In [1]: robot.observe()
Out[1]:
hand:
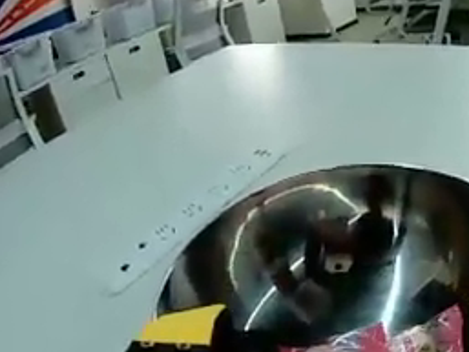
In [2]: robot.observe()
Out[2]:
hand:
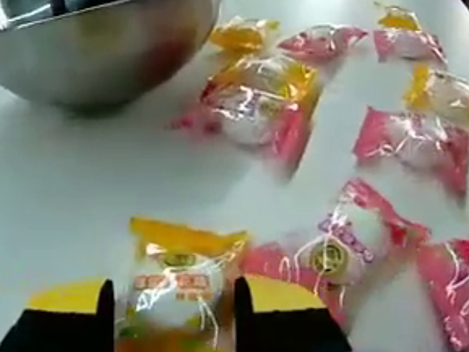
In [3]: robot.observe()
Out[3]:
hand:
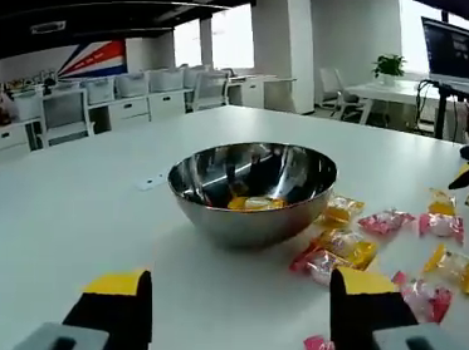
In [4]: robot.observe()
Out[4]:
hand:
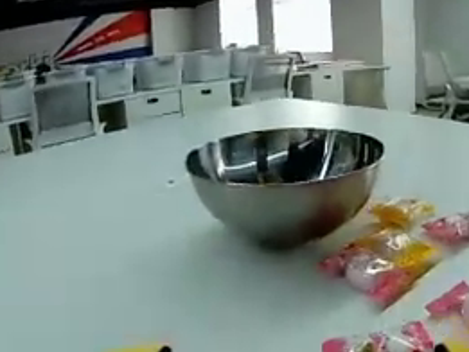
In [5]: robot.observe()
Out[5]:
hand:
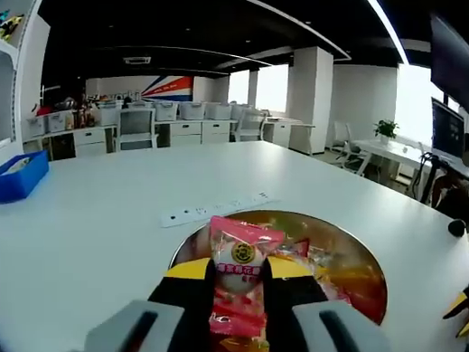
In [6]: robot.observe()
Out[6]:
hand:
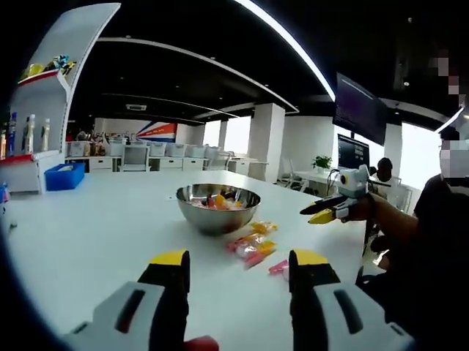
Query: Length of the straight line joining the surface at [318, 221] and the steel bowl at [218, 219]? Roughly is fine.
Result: Roughly 21cm
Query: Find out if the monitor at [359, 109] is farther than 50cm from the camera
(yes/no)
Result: Yes
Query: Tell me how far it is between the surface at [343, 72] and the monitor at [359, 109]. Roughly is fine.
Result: Roughly 230cm
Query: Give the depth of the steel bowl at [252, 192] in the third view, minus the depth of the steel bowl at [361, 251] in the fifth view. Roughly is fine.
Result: 21cm
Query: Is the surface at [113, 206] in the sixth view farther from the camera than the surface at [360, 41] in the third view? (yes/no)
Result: No
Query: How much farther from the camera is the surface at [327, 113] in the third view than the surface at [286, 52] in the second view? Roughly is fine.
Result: 394cm
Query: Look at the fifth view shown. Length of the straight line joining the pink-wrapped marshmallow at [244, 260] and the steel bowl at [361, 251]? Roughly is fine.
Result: Roughly 15cm
